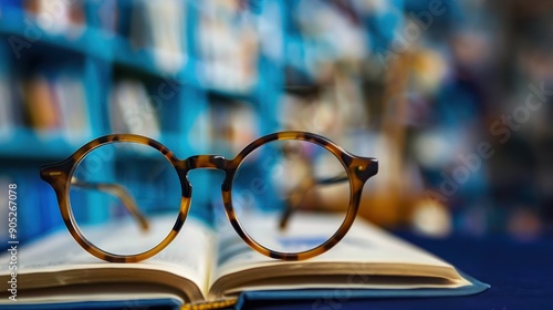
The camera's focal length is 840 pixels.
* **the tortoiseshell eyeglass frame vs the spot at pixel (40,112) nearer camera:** tortoiseshell eyeglass frame
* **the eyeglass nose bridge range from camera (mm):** 372
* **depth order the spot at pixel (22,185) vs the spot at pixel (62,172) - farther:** spot at pixel (22,185)
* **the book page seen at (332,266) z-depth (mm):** 345
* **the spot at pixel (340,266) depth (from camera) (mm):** 345
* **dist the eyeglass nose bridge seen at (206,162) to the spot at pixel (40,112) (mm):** 223
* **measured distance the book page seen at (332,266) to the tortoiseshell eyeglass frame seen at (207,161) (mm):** 73
